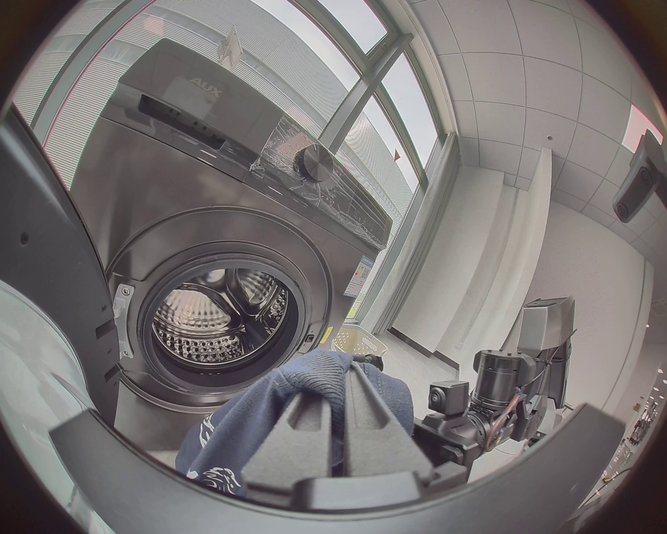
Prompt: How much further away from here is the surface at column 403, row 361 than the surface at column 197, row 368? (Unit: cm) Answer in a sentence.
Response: In this image, the surface at column 403, row 361 is behind the surface at column 197, row 368 by roughly 136cm.

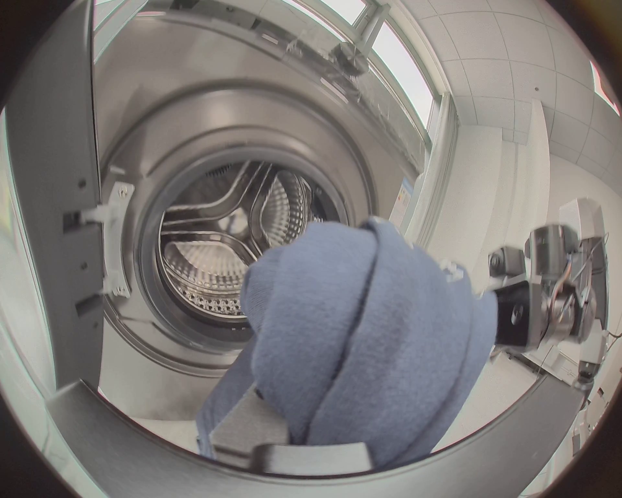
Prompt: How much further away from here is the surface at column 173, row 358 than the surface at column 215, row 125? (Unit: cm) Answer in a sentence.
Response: In this image, the surface at column 173, row 358 is behind the surface at column 215, row 125 by roughly 5cm.

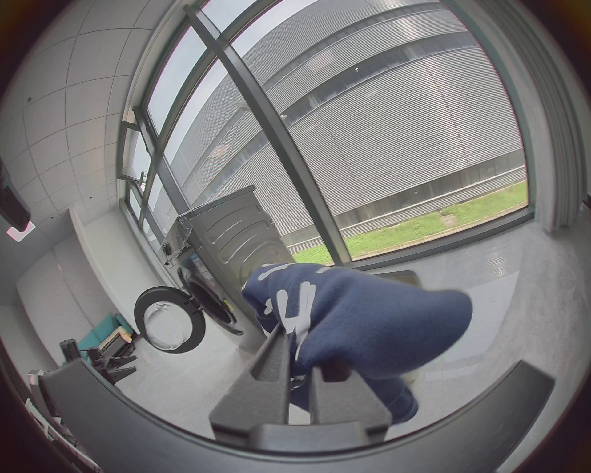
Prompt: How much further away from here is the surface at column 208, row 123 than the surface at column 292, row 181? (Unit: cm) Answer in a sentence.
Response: In this image, the surface at column 208, row 123 is behind the surface at column 292, row 181 by roughly 20cm.

